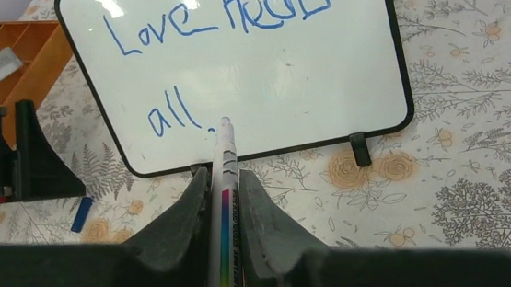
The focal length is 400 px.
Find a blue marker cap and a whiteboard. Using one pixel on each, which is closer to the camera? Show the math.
Blue marker cap: pixel (86, 202), depth ~ 47.6 cm
Whiteboard: pixel (235, 26), depth ~ 34.7 cm
Compare the depths: 34.7 < 47.6
Closer: whiteboard
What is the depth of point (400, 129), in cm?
34.3
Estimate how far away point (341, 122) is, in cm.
35.5
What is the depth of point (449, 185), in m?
0.334
